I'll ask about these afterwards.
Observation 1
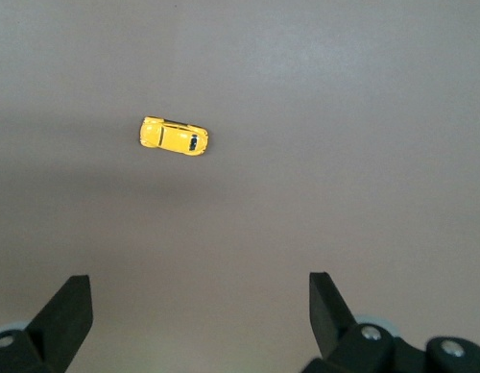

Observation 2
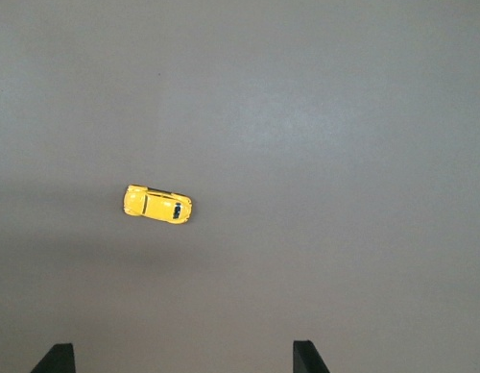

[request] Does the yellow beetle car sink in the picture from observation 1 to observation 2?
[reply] yes
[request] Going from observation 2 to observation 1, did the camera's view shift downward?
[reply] yes
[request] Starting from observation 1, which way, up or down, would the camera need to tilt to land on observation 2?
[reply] up
